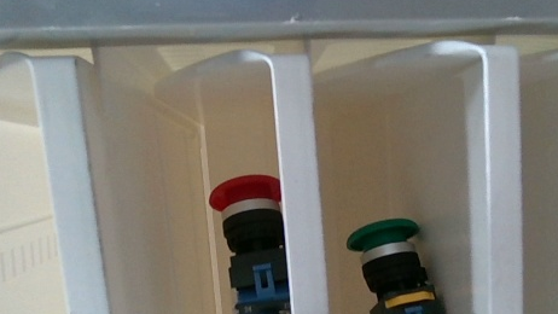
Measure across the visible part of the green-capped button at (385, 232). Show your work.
Actual size ~ 3.6 cm
Edge pixels: (347, 242), (417, 224)
Size in pixels = sqrt((417 - 347)**2 + (242 - 224)**2) = 72 px
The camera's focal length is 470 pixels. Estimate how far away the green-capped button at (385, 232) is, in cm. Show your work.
Distance = focal length * actual size / size in pixels = 470 * 3.6 / 72 = 23.5 cm
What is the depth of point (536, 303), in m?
0.218
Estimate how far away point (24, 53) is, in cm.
13.3
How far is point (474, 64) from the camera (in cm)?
16.0
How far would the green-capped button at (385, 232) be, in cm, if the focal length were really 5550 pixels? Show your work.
Distance = focal length * actual size / size in pixels = 5550 * 3.6 / 72 = 277.5 cm
